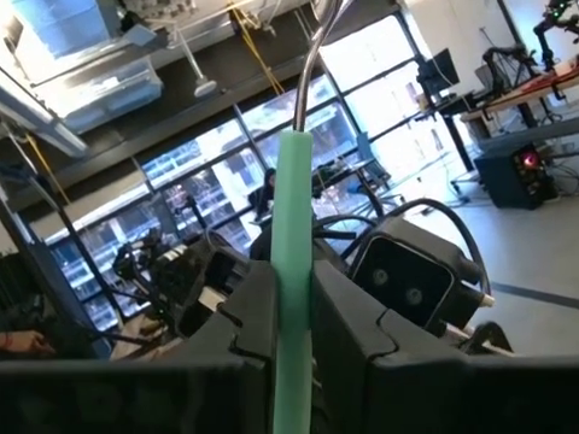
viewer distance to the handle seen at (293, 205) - 10 centimeters
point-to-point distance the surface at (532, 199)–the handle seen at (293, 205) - 359 centimeters
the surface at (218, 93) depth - 450 centimeters
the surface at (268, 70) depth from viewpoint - 456 centimeters
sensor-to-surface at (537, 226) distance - 290 centimeters
